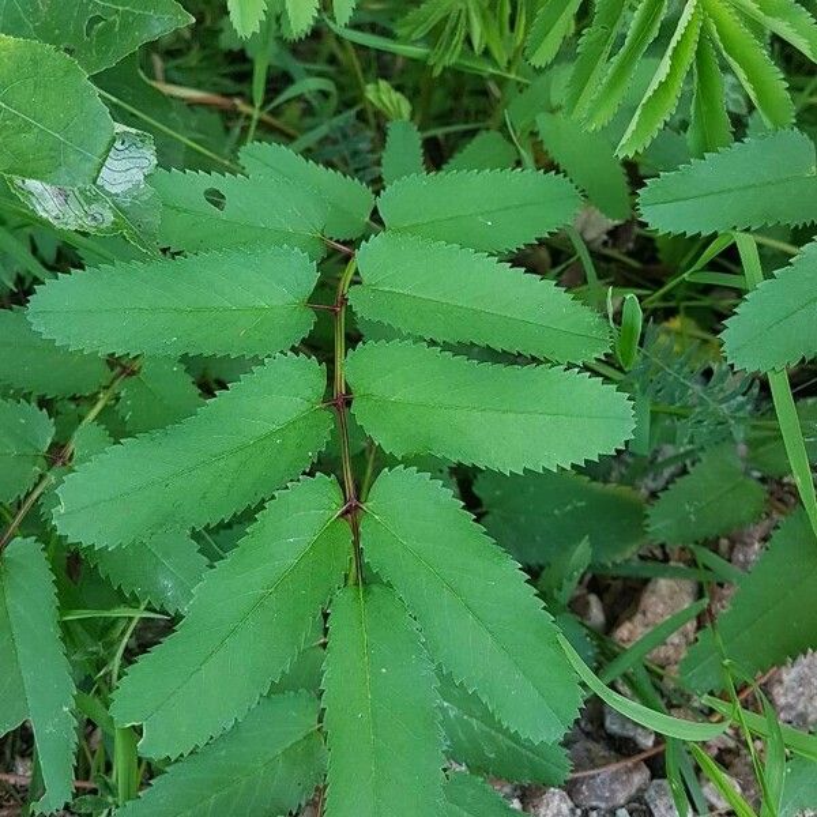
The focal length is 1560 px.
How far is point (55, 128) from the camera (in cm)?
27.3
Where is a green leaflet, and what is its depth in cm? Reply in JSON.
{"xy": [181, 304], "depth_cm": 27.6}
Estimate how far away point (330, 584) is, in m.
0.263
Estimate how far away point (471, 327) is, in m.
0.276
